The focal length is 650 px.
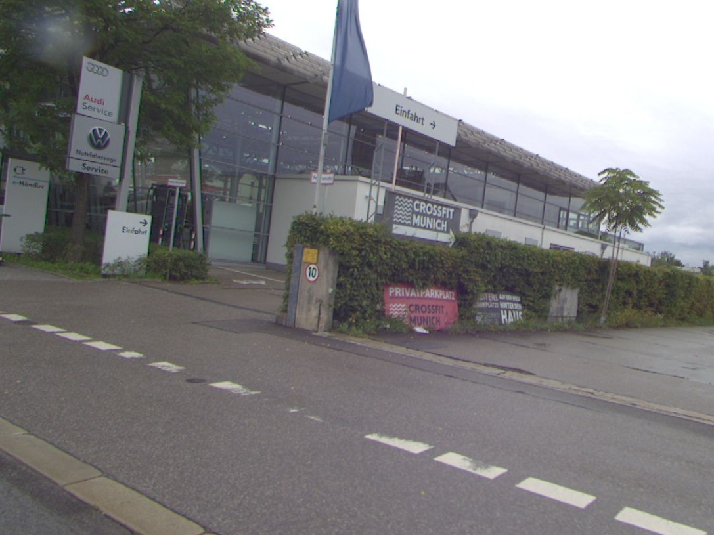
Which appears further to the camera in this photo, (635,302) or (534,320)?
(635,302)

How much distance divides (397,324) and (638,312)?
11517 mm

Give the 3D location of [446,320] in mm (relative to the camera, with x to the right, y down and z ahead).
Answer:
(1726, 976, 12344)

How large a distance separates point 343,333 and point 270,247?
605 inches

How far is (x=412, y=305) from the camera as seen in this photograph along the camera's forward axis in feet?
38.3

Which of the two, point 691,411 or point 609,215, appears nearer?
point 691,411

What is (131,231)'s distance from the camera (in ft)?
54.1

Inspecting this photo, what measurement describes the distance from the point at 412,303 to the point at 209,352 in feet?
14.5

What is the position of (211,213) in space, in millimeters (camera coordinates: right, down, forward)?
(-5734, -2133, 27729)

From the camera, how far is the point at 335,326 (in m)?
10.3

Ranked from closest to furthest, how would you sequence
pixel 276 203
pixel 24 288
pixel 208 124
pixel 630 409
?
1. pixel 630 409
2. pixel 24 288
3. pixel 208 124
4. pixel 276 203

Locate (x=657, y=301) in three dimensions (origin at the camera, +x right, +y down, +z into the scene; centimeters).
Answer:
(1071, 117, 2181)

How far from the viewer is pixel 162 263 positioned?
16.8 metres

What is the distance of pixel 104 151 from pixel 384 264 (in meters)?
8.40

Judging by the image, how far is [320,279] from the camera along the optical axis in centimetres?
1012

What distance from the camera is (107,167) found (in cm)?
1610

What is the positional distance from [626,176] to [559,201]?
27.1 meters

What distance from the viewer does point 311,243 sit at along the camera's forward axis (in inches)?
414

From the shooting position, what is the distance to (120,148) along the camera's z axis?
53.3 feet

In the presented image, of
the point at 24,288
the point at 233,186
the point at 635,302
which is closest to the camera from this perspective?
the point at 24,288

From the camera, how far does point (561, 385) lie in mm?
7298

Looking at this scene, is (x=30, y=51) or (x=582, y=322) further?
(x=30, y=51)

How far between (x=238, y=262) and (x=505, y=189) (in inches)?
706
